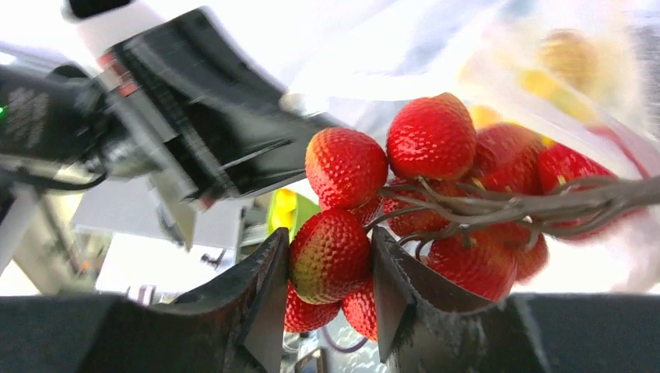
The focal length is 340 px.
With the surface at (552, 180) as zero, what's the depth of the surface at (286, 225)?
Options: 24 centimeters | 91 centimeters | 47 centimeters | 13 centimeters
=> 91 centimeters
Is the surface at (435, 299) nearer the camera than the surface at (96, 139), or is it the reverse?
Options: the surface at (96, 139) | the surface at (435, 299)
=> the surface at (435, 299)
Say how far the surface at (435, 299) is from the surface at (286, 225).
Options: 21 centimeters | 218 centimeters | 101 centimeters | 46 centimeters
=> 101 centimeters
